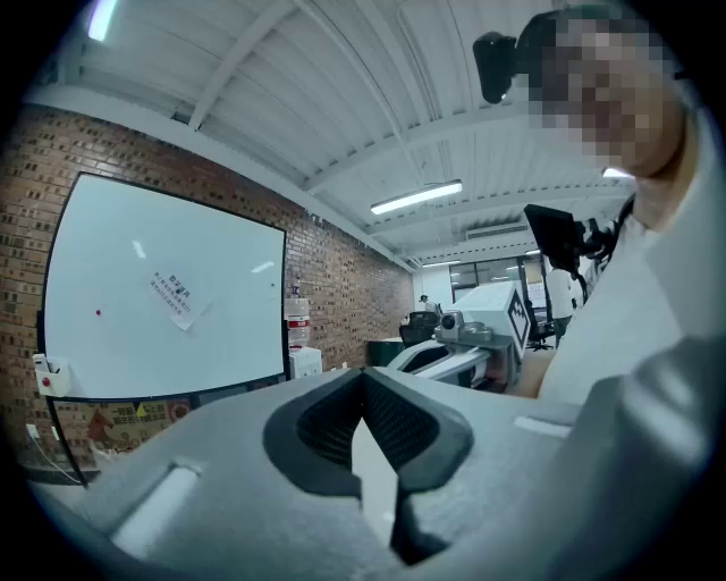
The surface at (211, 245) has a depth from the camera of 0.6 meters.
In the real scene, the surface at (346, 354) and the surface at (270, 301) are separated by 1.8 meters, point to point.
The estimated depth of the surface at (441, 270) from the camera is 4.9 meters.
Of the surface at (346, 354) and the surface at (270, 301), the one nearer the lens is the surface at (270, 301).
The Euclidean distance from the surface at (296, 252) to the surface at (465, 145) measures 2.3 meters.
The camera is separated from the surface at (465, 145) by 1.4 meters.
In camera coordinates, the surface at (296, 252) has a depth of 1.8 meters.
